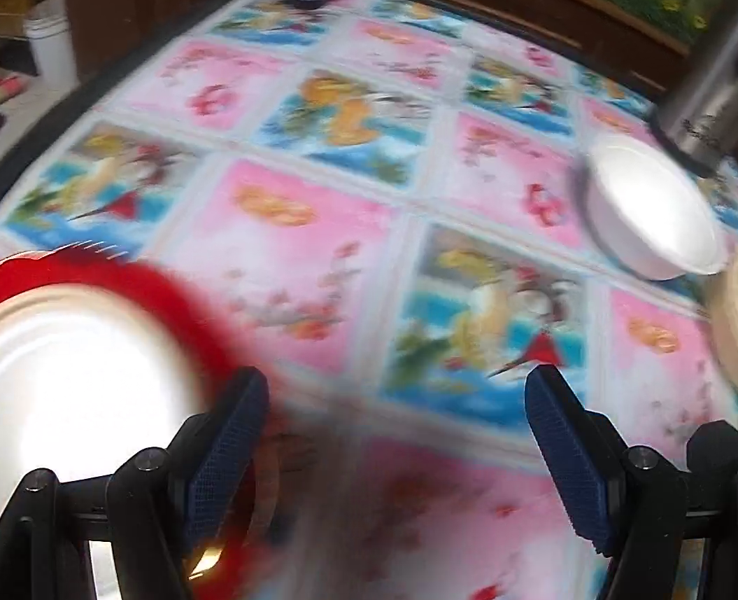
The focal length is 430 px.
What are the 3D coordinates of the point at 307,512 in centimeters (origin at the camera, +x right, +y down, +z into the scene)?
(-3.0, 10.2, 18.8)

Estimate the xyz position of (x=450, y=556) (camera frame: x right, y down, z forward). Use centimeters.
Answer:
(3.8, 12.9, 18.5)

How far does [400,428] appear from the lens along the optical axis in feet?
0.713

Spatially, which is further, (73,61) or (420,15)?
(73,61)

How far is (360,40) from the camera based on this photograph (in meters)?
0.413

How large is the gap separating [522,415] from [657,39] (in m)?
1.293

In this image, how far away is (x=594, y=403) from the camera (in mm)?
240

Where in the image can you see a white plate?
(60,393)

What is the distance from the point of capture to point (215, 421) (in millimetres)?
91

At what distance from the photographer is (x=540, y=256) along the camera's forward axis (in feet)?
0.964

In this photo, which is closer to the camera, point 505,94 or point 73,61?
point 505,94

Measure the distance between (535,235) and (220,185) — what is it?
231mm

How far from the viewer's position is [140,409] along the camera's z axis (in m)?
0.158

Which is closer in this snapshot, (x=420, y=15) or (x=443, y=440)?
(x=443, y=440)

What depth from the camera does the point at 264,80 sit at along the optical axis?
1.138ft

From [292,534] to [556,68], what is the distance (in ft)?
1.902

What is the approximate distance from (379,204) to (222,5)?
37.5 cm

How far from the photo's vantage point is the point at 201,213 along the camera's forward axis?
0.263 meters
